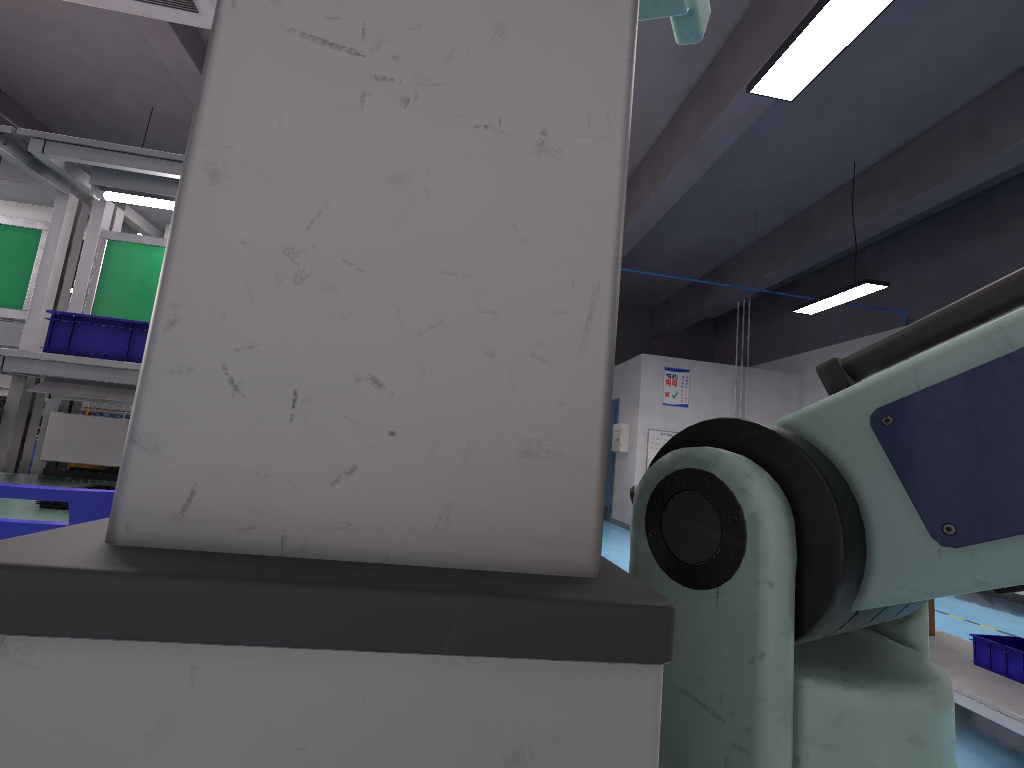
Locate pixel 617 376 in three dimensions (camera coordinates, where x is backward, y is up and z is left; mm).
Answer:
(-9029, 136, -1909)

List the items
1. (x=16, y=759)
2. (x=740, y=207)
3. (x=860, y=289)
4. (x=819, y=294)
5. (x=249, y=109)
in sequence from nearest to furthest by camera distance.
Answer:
(x=16, y=759), (x=249, y=109), (x=860, y=289), (x=740, y=207), (x=819, y=294)

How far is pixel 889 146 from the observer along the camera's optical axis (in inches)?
203.89

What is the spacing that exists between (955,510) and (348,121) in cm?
26.6

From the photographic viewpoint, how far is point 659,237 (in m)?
7.699

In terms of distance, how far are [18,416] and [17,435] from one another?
0.197 feet

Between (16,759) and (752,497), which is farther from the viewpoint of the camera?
(752,497)

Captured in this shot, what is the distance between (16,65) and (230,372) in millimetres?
7991

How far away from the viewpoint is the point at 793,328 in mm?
8681

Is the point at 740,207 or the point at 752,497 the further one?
the point at 740,207

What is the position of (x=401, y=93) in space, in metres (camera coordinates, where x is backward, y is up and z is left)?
(-0.171, 0.099, 0.038)

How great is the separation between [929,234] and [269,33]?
840.6cm

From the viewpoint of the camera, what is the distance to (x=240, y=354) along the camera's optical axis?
15.2 centimetres

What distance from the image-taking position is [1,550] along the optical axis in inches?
4.90

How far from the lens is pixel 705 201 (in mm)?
6561

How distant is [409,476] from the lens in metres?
0.155

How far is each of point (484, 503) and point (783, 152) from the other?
6.576 metres

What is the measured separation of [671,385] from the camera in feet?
26.204

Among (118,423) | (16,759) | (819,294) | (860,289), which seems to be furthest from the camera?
(819,294)

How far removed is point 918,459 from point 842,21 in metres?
2.910

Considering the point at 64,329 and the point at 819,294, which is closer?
the point at 64,329

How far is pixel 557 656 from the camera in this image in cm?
13.0

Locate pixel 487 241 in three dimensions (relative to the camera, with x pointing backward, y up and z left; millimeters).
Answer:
(-168, 48, 8)
